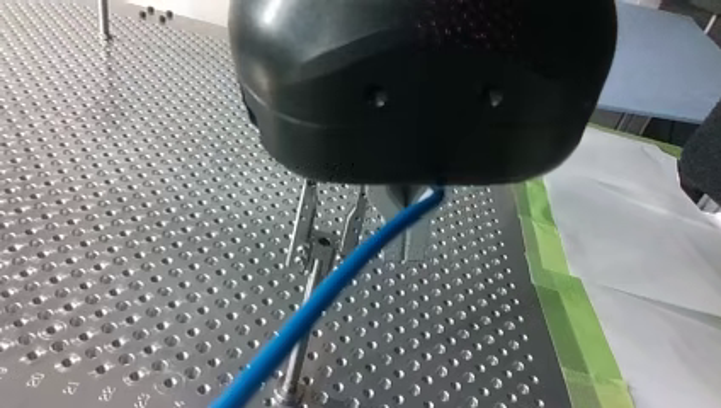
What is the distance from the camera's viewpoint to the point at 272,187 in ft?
1.635

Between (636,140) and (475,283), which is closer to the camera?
(475,283)

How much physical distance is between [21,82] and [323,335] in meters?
0.447

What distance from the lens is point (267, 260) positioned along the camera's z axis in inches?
16.24

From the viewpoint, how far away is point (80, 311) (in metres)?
0.335

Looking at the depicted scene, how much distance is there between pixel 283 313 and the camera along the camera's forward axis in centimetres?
37.3

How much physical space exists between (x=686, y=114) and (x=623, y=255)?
475mm

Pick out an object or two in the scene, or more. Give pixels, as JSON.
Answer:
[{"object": "thin upright metal post", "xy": [301, 345]}]

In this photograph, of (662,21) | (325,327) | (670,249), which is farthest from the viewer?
(662,21)

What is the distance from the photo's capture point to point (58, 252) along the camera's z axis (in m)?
0.372

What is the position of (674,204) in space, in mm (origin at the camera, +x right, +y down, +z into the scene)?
(435, -22, 733)

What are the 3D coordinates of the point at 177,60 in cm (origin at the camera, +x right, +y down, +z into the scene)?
(-24.9, -21.1, 68.5)

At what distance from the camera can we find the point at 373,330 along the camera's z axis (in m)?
0.378

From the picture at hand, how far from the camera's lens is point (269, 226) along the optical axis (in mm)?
447

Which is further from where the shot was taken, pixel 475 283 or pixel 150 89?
pixel 150 89

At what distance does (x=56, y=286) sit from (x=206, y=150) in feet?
0.709

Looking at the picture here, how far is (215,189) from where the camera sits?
1.556 feet

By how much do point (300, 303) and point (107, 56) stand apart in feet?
1.508
